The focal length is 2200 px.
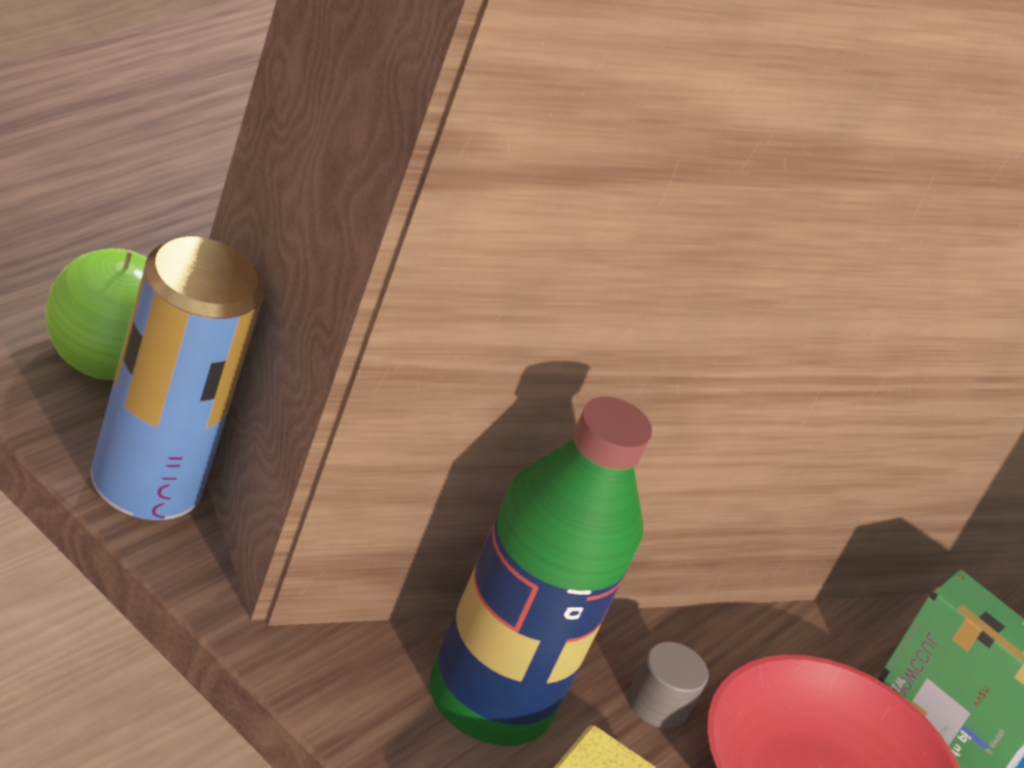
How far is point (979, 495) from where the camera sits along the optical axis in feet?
3.644

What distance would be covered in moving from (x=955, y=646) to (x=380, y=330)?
332mm

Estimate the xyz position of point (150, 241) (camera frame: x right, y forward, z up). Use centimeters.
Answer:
(-19.4, 117.8, 7.6)

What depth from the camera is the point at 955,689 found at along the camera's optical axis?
3.417 feet

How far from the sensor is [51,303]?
3.476ft

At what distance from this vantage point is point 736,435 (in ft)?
3.320

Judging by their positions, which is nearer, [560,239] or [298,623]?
[560,239]

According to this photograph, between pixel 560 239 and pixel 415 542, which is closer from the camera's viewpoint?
pixel 560 239

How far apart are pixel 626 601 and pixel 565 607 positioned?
0.491ft

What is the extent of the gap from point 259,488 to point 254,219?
0.121 metres

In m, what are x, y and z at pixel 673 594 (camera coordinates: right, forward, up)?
(0.080, 1.083, -0.104)

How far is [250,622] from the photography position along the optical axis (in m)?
0.995

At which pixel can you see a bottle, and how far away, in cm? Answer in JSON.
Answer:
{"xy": [544, 580], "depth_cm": 92.1}

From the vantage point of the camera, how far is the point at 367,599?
100.7cm

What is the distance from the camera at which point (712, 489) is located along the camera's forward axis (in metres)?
1.035

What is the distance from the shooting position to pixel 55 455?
1036mm

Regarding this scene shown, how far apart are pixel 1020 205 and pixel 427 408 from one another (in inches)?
10.86
